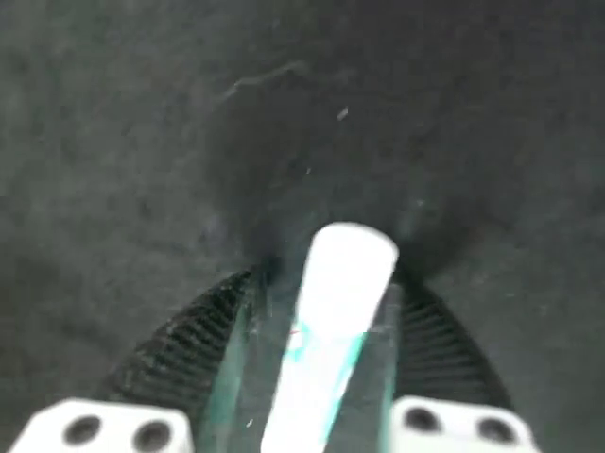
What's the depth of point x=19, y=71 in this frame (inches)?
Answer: 4.3 in.
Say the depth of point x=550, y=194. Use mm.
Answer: 109 mm.
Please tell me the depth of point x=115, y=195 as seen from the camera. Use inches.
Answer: 5.0 in.
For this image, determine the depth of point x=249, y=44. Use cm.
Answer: 9.9 cm.
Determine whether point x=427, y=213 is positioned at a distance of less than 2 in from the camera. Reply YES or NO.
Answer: NO.
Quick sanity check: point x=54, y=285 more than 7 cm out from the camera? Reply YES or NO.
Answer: YES.
